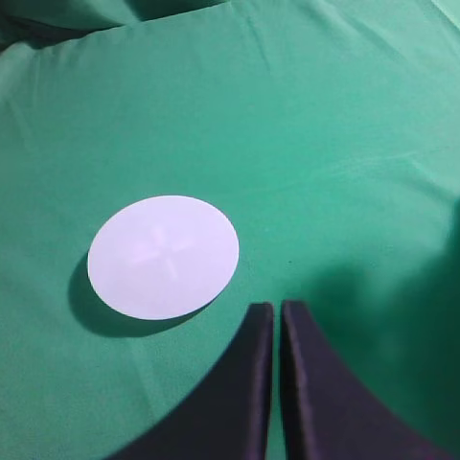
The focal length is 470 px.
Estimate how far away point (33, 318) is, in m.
0.36
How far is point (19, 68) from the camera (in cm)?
59.8
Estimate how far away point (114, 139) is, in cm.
49.1
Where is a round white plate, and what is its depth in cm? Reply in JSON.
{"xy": [162, 258], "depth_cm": 37.7}
